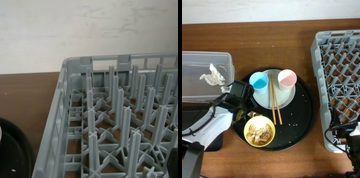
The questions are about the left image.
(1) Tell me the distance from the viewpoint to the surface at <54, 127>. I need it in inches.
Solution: 9.0in
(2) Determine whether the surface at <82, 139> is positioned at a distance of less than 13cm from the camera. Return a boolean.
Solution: false
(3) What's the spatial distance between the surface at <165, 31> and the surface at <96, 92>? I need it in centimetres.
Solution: 31.3cm
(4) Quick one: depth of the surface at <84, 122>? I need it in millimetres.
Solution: 358mm
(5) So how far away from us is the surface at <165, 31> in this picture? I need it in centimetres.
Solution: 57.8cm
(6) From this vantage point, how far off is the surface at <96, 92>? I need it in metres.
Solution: 0.470m
